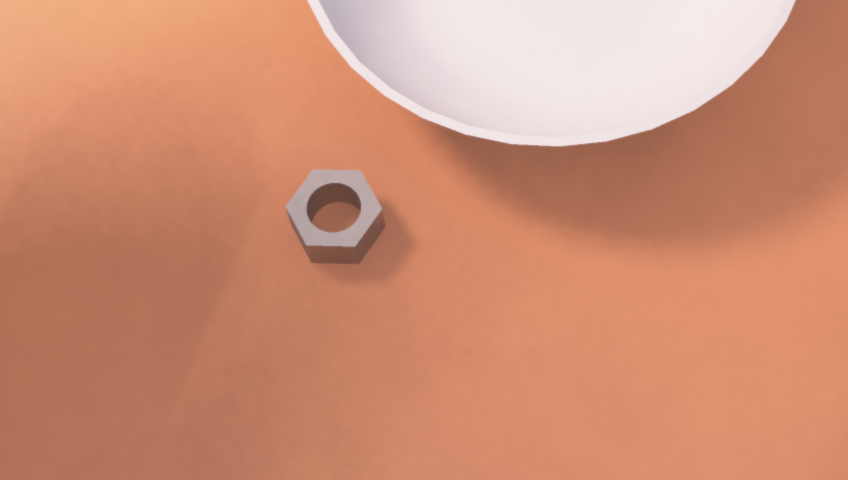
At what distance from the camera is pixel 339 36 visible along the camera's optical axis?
54.3 cm

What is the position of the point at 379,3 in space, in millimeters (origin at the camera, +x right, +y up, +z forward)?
(-14, 76, 576)

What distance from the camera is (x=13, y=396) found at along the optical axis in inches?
21.31

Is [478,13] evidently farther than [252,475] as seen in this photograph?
Yes

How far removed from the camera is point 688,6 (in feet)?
1.894

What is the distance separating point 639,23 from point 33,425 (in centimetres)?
22.8

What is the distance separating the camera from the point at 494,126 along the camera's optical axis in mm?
544

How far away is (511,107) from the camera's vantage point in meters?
0.561

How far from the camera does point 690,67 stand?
1.830 feet

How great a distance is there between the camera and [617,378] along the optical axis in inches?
20.98

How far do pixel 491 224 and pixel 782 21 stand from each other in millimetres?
107

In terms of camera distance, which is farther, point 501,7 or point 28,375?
point 501,7

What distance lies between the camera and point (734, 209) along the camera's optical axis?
1.816 ft

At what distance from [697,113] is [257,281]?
0.148 m

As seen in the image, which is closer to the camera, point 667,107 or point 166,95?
point 667,107

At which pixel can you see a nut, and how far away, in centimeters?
(324,194), 55.5 centimeters

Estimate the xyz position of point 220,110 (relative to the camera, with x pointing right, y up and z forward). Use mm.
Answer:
(-65, 42, 578)
